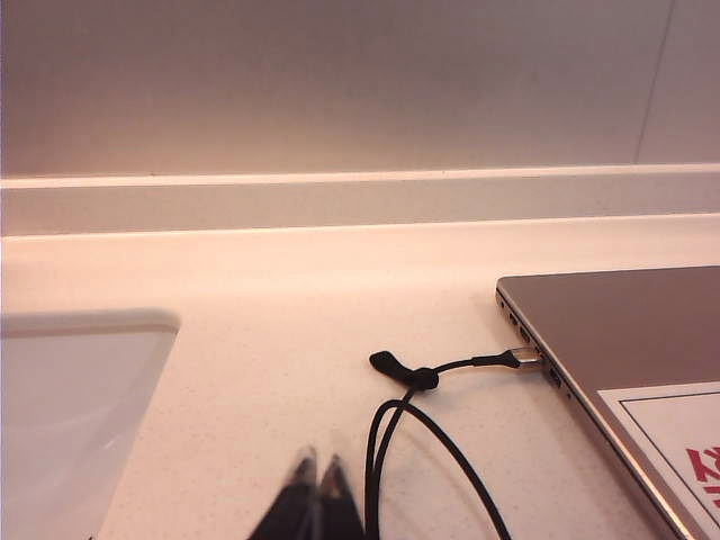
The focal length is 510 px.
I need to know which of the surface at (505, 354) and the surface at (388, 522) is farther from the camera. the surface at (505, 354)
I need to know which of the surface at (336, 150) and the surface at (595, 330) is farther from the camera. the surface at (336, 150)
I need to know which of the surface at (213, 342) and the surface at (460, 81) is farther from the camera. the surface at (460, 81)
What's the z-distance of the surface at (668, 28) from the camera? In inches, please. about 19.2 inches
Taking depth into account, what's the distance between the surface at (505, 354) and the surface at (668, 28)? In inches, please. about 15.4 inches
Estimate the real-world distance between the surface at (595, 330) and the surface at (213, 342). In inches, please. about 9.6 inches
